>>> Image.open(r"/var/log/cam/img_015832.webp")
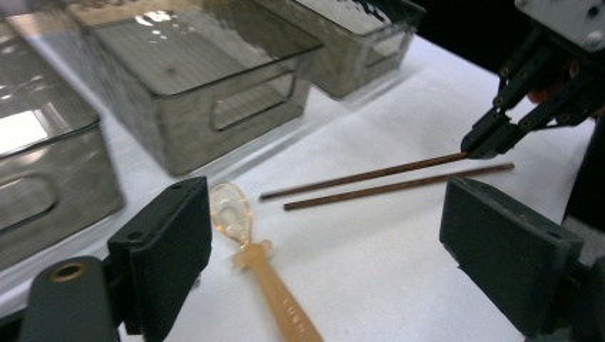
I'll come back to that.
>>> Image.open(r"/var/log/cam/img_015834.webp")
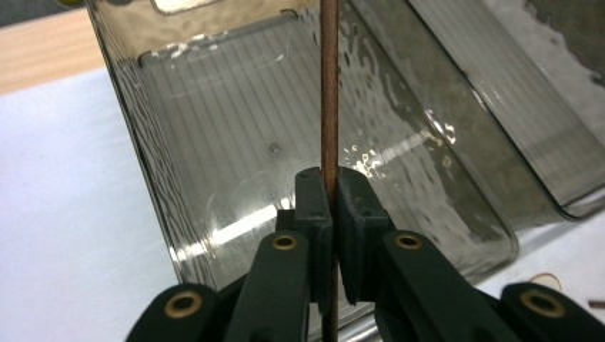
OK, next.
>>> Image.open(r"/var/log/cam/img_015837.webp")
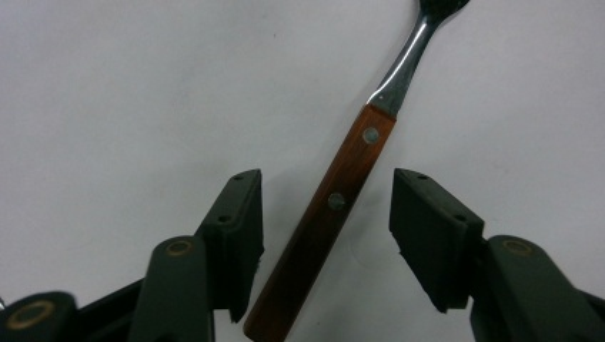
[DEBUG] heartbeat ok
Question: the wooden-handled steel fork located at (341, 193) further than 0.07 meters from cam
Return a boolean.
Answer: True

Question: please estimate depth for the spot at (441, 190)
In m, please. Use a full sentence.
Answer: The distance from the camera to the spot at (441, 190) is 0.082 meters.

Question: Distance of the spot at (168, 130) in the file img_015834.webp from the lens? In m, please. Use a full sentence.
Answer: The spot at (168, 130) in the file img_015834.webp sits 0.240 meters from the camera.

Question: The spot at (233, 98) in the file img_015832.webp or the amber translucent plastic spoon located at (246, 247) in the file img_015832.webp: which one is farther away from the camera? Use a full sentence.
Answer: Of the spot at (233, 98) in the file img_015832.webp and the amber translucent plastic spoon located at (246, 247) in the file img_015832.webp, the one with the larger depth is the spot at (233, 98) in the file img_015832.webp.

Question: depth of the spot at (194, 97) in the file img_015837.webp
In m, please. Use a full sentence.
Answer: The spot at (194, 97) in the file img_015837.webp lies at roughly 0.119 meters from the camera.

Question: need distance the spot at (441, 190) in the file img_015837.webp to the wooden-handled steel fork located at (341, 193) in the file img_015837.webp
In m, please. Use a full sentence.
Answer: Measured point to point, the spot at (441, 190) in the file img_015837.webp and the wooden-handled steel fork located at (341, 193) in the file img_015837.webp are 0.039 meters apart.

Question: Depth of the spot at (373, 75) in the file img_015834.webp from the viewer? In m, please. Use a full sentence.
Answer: The spot at (373, 75) in the file img_015834.webp is at a depth of 0.209 meters.

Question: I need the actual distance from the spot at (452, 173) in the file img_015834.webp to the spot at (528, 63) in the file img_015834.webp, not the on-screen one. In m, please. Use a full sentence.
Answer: The real-world distance between the spot at (452, 173) in the file img_015834.webp and the spot at (528, 63) in the file img_015834.webp is approximately 0.201 meters.

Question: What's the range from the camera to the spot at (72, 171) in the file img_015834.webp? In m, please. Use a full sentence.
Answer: The spot at (72, 171) in the file img_015834.webp has a depth from the camera of 0.225 meters.

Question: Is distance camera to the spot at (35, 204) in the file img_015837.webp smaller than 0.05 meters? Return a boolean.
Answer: False

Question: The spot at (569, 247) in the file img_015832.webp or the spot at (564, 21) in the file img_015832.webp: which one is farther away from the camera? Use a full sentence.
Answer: Between the spot at (569, 247) in the file img_015832.webp and the spot at (564, 21) in the file img_015832.webp, the greater distance from the camera belongs to the spot at (564, 21) in the file img_015832.webp.

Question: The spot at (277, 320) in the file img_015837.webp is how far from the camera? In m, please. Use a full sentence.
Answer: The distance from the camera to the spot at (277, 320) in the file img_015837.webp comes out to 0.100 meters.

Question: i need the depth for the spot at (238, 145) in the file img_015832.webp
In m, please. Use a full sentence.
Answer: The spot at (238, 145) in the file img_015832.webp has a depth from the camera of 0.265 meters.

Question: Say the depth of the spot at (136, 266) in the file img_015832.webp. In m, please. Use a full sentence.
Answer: Relative to the camera, the spot at (136, 266) in the file img_015832.webp sits at a depth of 0.061 meters.

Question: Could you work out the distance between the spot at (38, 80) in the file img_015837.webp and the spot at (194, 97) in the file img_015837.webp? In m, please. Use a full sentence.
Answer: As the crow flies, the spot at (38, 80) in the file img_015837.webp to the spot at (194, 97) in the file img_015837.webp is 0.059 meters.

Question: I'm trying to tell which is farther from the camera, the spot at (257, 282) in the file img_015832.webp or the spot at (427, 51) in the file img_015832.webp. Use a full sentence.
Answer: From the camera's viewpoint, the farther of the spot at (257, 282) in the file img_015832.webp and the spot at (427, 51) in the file img_015832.webp is the spot at (427, 51) in the file img_015832.webp.

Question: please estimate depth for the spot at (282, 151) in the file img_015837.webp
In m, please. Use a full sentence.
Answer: The spot at (282, 151) in the file img_015837.webp appears at a camera distance of 0.120 meters.

